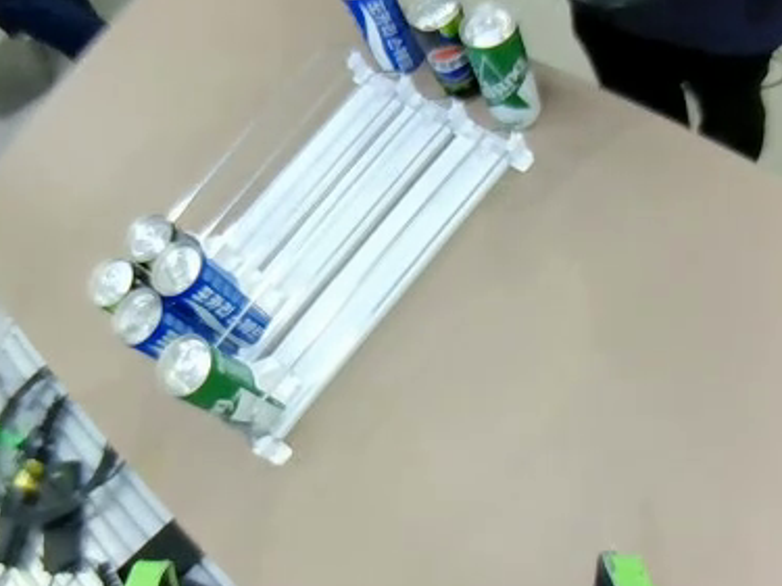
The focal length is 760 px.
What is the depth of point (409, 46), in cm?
77.5
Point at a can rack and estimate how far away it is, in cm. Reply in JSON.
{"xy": [353, 176], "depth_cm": 77.1}
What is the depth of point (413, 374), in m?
0.681
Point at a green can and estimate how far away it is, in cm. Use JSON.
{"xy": [493, 36], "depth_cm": 62.3}
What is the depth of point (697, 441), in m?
0.580
